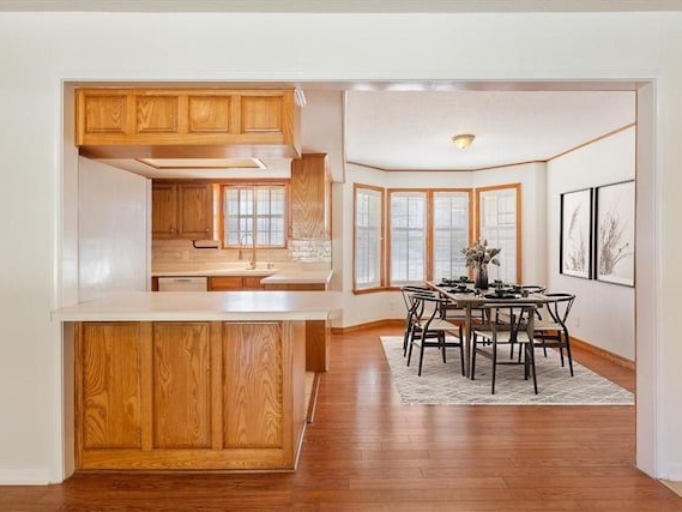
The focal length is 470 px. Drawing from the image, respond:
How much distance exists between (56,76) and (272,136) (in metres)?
1.16

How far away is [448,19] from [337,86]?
0.68 m

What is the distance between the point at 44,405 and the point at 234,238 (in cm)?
468

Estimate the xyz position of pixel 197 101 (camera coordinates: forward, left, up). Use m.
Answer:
(2.61, 0.80, 0.86)

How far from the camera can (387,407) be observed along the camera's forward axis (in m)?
3.59

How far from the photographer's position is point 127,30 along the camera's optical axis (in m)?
2.50

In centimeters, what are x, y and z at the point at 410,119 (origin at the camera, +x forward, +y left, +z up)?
(469, -70, 138)

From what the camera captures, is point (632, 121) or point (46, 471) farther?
point (632, 121)

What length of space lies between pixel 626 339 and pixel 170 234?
5820mm

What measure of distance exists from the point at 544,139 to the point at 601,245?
1401mm

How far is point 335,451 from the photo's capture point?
2.83 metres

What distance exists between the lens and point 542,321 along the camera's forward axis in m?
4.69

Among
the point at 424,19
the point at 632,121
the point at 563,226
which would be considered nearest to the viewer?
the point at 424,19

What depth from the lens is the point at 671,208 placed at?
245cm

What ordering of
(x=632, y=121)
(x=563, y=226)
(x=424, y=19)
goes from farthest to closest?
1. (x=563, y=226)
2. (x=632, y=121)
3. (x=424, y=19)

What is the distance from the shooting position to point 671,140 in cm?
244

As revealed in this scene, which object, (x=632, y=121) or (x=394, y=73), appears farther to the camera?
(x=632, y=121)

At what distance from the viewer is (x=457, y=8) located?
239cm

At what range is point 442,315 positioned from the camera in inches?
200

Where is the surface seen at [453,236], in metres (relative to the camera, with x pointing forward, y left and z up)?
(7.61, -1.85, 0.31)

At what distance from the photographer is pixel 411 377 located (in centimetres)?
442

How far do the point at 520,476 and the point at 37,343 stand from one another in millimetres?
2679

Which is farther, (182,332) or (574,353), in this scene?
(574,353)
